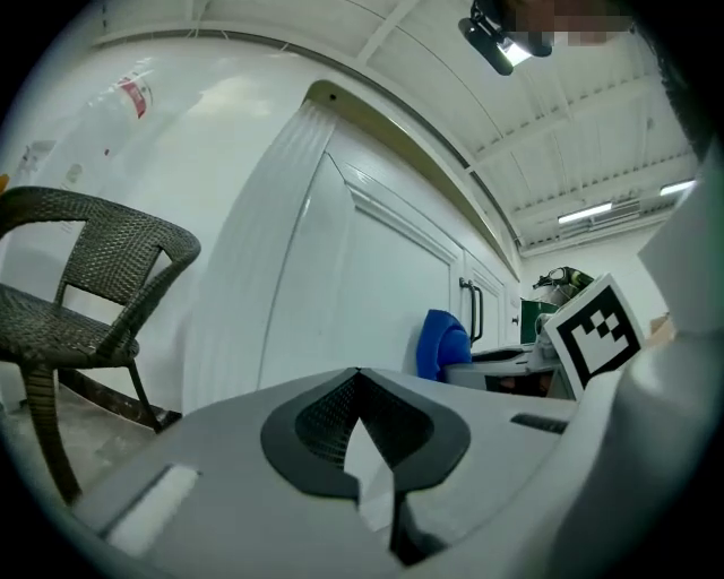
Q: distance from camera to the spot at (492, 345)?
A: 35.2 cm
Q: From the camera, how far is the spot at (367, 197)?
A: 17.8 cm
Q: Please give distance of the spot at (439, 301) from the spot at (480, 413).
A: 20.4 cm
Q: The spot at (439, 301) — depth?
A: 23.6 cm
Q: Can you measure the spot at (492, 345) to the spot at (367, 197)?
A: 44.3 cm
Q: what is distance between the spot at (294, 391) and the spot at (367, 303)
A: 10.7 cm
Q: What's the distance from my viewpoint to the spot at (480, 413)?
A: 4.7 cm
